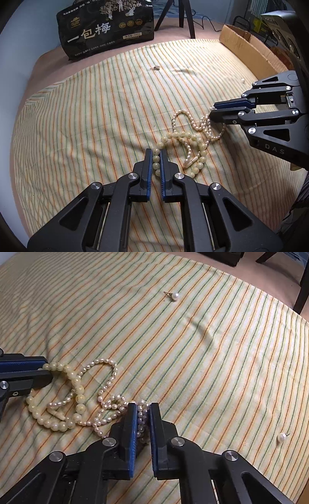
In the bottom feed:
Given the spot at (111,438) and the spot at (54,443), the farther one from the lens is the spot at (54,443).
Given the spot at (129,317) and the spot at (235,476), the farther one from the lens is the spot at (129,317).
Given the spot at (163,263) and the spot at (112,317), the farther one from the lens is the spot at (163,263).
